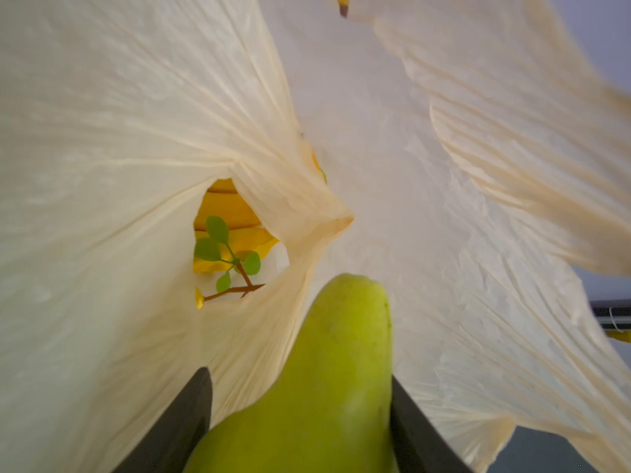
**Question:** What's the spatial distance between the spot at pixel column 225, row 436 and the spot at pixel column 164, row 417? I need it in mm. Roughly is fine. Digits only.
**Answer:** 15

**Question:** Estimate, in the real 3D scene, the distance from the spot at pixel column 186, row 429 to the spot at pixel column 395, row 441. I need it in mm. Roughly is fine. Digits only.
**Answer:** 50

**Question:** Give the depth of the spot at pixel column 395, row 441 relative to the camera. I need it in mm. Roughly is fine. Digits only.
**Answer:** 66

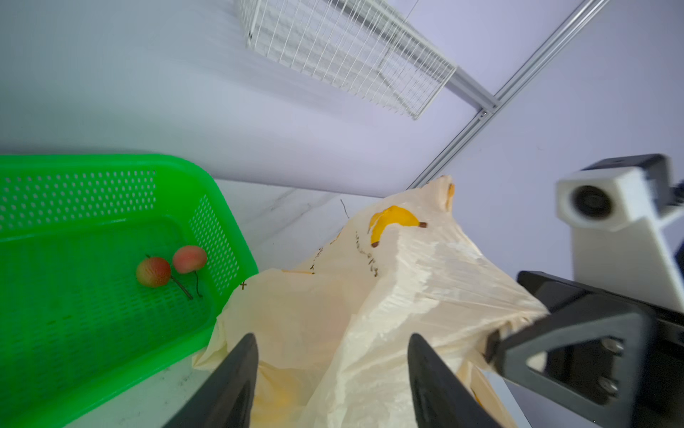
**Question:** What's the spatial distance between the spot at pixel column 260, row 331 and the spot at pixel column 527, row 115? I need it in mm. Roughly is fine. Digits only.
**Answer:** 785

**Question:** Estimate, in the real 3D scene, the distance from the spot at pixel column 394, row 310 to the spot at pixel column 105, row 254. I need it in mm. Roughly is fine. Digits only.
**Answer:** 396

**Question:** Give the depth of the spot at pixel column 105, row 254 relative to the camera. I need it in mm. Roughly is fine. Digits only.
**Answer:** 329

